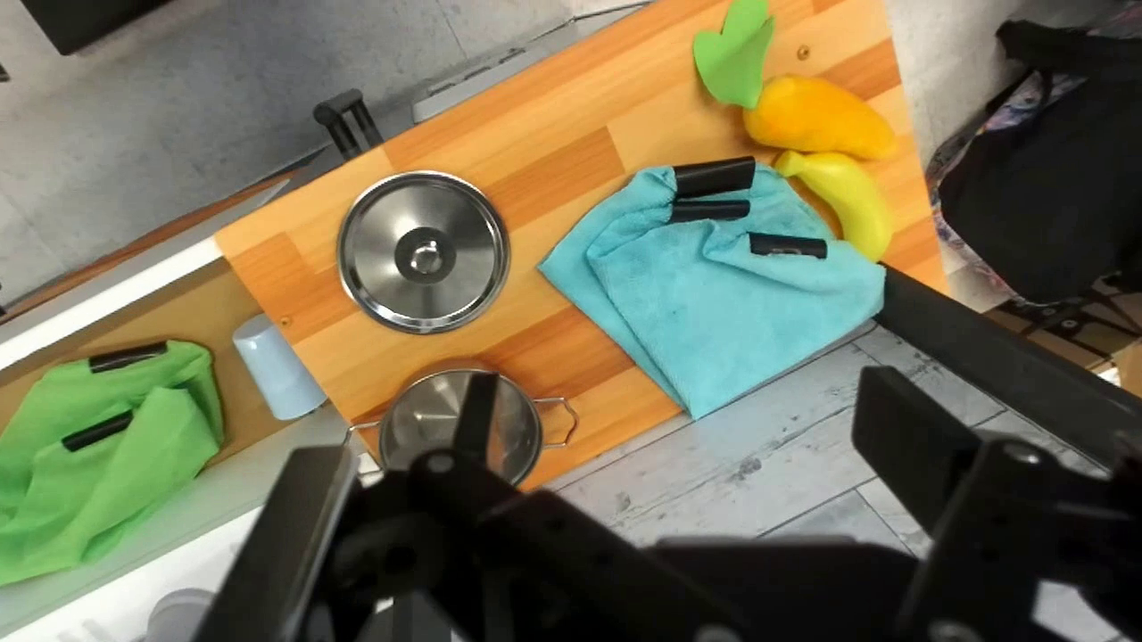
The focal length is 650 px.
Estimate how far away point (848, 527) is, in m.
0.312
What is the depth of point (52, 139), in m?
0.841
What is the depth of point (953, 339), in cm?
35.1
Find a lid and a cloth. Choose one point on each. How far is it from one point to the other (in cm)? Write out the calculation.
Lid: pixel (422, 242), depth ~ 38.2 cm
Cloth: pixel (715, 313), depth ~ 40.3 cm
Offset across the image ~ 18.1 cm
Depth offset = 40.3 - 38.2 = 2.1 cm
Total distance = sqrt(offset across the image**2 + depth offset**2) = sqrt(18.1**2 + 2.1**2) = 18.2 cm
